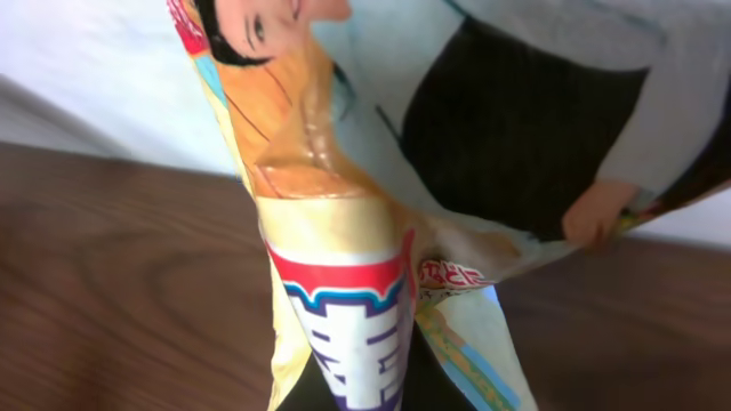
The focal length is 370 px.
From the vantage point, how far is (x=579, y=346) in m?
0.21

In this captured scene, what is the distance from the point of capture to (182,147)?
12.77 inches

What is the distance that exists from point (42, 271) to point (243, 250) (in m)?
0.19

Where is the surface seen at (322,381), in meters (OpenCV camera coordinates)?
(-0.006, 0.029, 0.060)

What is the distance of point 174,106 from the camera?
10.88 inches

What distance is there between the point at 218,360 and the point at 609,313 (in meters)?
0.25

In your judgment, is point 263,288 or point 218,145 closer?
point 263,288

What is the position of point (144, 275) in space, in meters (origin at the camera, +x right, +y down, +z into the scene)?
(-0.176, 0.058, 0.297)

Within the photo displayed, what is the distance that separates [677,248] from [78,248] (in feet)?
1.51

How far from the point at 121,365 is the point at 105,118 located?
7.96 inches

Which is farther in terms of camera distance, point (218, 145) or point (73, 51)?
point (218, 145)

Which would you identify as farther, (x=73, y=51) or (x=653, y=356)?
(x=73, y=51)

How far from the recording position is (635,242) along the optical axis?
0.780ft

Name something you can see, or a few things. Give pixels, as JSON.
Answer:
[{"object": "packet", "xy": [344, 287]}]

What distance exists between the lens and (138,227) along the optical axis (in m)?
0.33

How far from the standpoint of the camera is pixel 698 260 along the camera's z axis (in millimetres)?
226

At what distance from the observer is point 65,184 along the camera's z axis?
37.3 cm

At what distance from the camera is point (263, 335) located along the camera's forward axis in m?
0.25
